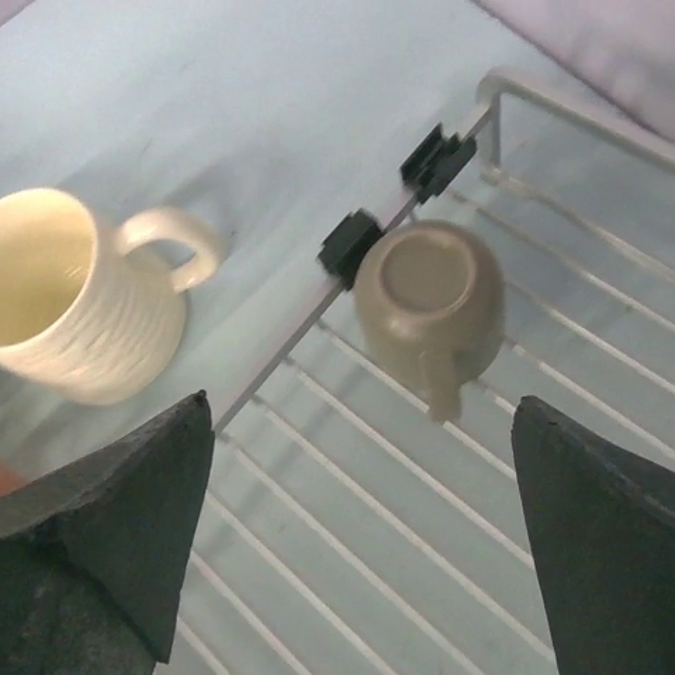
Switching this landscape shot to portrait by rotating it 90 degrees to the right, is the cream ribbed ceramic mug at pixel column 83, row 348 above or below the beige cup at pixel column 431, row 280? above
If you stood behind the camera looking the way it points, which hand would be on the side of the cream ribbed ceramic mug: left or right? left
